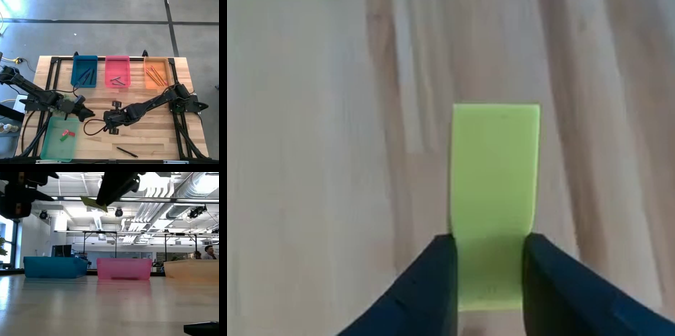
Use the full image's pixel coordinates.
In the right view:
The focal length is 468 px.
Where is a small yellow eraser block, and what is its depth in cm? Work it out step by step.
Pixel: (494, 205)
Edges: (487, 310), (496, 104)
Size in the image = √((496 - 487)² + (310 - 104)²) = 206 px
Actual size ≈ 4.3 cm
Distance = focal length · actual size / size in the image = 468 · 4.3 / 206 = 9.8 cm
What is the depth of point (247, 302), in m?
0.22
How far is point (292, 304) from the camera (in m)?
0.22
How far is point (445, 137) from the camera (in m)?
0.25
